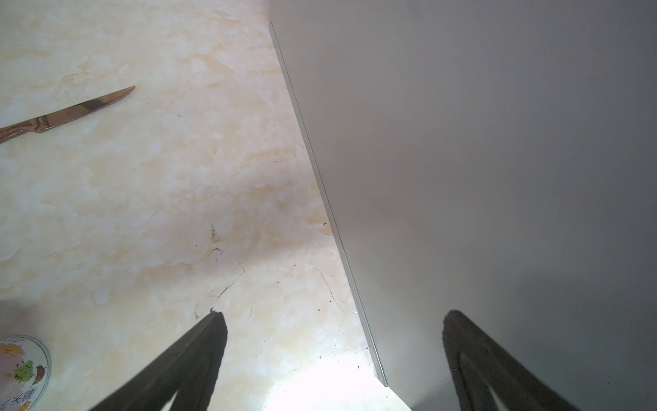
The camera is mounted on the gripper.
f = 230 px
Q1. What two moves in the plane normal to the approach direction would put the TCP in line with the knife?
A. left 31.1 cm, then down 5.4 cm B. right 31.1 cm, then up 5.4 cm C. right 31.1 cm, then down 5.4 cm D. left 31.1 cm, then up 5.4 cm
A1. D. left 31.1 cm, then up 5.4 cm

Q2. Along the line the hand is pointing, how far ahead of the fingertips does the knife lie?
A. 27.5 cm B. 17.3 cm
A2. A. 27.5 cm

